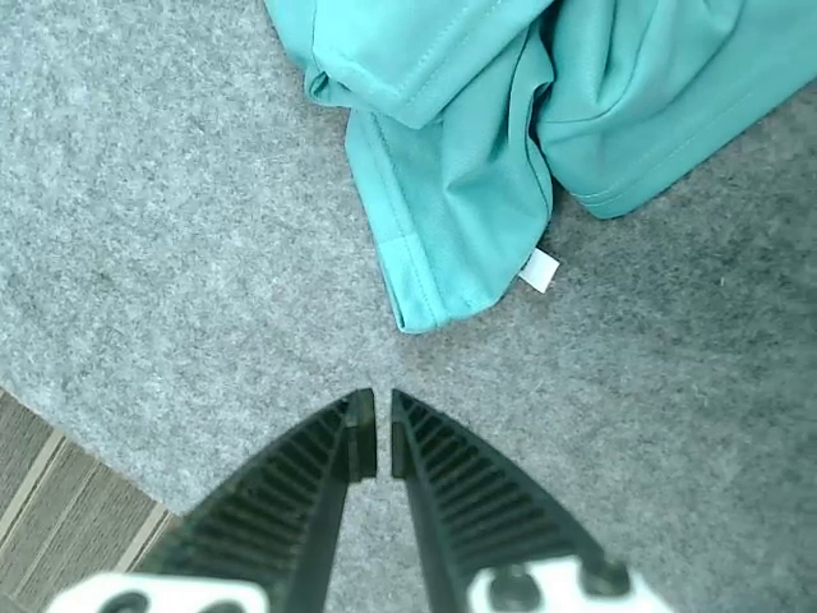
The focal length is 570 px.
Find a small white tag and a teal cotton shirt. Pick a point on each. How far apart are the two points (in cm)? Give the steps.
Small white tag: at (538, 273), depth ≈ 22.5 cm
Teal cotton shirt: at (478, 98), depth ≈ 19.7 cm
Difference in the image plane ≈ 6.4 cm
Depth difference = 22.5 - 19.7 = 2.8 cm
Total distance = √(difference in the image plane² + depth difference²) = √(6.4² + 2.8²) = 7.0 cm
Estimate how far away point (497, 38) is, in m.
0.173
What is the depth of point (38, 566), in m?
1.115
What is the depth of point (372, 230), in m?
0.240
